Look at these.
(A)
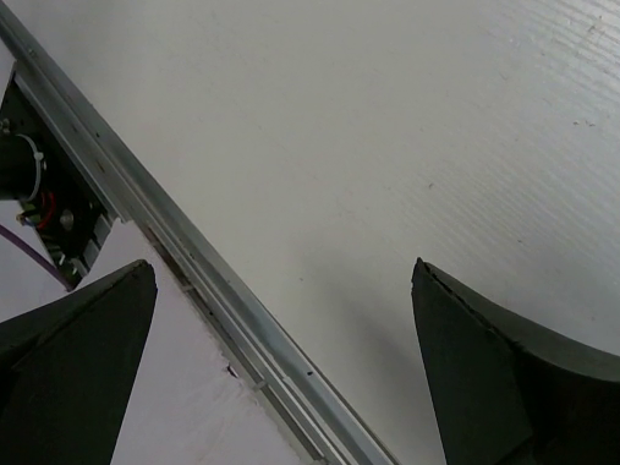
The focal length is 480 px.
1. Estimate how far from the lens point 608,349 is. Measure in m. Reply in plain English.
In this image, the depth of point 608,349 is roughly 0.212 m.
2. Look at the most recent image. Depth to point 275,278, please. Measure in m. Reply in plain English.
In camera coordinates, point 275,278 has a depth of 0.318 m.
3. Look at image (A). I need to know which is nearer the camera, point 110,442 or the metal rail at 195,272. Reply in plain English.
When point 110,442 and the metal rail at 195,272 are compared by distance to the camera, the closer is point 110,442.
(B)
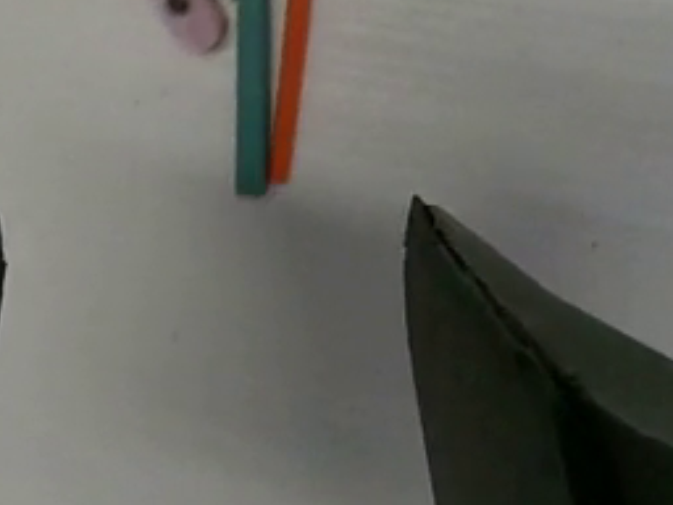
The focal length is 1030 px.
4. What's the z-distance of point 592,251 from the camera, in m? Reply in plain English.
The distance between the camera and point 592,251 comes out to 0.225 m.
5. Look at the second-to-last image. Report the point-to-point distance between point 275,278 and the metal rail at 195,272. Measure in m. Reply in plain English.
Measured point to point, point 275,278 and the metal rail at 195,272 are 0.081 m apart.
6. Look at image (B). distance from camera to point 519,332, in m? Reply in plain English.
Point 519,332 appears at a camera distance of 0.101 m.
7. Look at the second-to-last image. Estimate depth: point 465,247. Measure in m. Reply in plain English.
Looking through the camera, point 465,247 is about 0.244 m away.
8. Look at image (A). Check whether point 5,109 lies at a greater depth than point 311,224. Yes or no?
Yes
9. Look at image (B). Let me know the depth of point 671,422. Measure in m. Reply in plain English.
From where the picture was taken, point 671,422 is about 0.079 m away.
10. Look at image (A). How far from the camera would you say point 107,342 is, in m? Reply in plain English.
Point 107,342 appears at a camera distance of 0.112 m.
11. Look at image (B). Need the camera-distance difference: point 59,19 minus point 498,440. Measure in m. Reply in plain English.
From the viewpoint, point 59,19 is farther than point 498,440 by approximately 0.124 m.
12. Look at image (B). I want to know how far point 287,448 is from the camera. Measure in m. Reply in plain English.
From the look of it, point 287,448 is 0.256 m from the camera.
